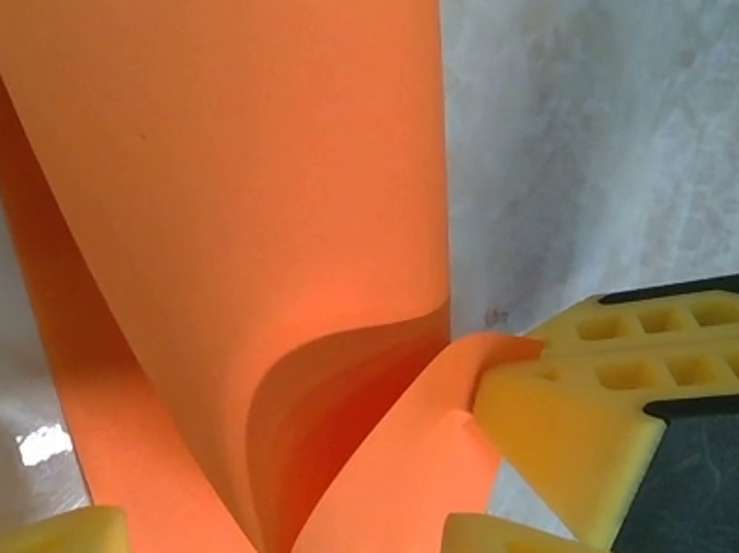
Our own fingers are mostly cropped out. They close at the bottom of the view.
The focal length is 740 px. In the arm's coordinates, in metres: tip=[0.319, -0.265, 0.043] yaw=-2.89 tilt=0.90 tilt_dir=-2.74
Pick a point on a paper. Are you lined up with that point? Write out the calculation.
Paper: at (194, 10)
Going straight down, the gripper lands at: (148, 469)
Offset right in the picture ≈ 0.011 m
Offset up in the picture ≈ 0.064 m
Picture right, in the arm's axes = (cos(yaw), sin(yaw)) = (cos(-2.89), sin(-2.89)) = (-0.969, -0.249)
Picture up, in the arm's axes = (-sin(yaw), cos(yaw)) = (0.249, -0.969)
Move = offset right × picture right + offset up × picture up = 0.011 × (-0.969, -0.249) + 0.064 × (0.249, -0.969) = (0.005, -0.065) m
Target = tip + move = (0.319, -0.265) + (0.005, -0.065) = (0.324, -0.330) m
Length of the move = √(0.005² + (-0.065)²) = 0.065 m
Lined up (within 0.02 m)? 0.065 ≥ 0.02, so no
